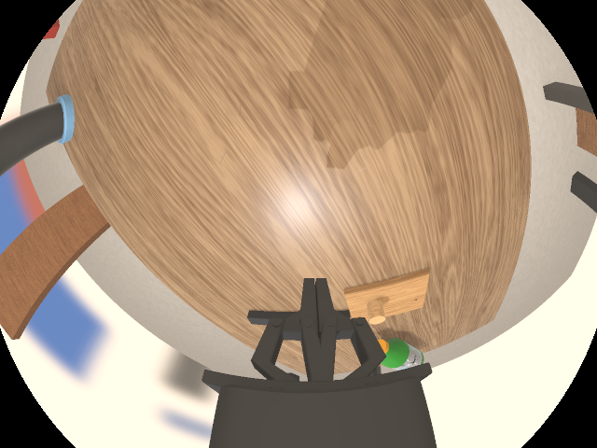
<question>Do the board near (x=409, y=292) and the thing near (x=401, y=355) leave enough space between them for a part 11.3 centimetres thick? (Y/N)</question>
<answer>N</answer>
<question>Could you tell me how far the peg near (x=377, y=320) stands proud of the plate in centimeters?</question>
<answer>2.7</answer>
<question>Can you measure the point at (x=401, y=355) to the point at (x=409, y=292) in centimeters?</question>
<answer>17.0</answer>
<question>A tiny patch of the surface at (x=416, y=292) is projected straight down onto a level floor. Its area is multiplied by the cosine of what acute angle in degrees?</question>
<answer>0</answer>
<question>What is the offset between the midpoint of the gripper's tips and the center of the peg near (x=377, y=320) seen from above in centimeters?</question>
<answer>16.6</answer>
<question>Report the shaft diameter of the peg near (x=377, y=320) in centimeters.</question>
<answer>2.3</answer>
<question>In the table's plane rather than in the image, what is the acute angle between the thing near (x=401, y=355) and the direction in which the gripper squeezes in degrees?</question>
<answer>44</answer>
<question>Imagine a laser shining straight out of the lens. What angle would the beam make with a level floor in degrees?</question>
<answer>57</answer>
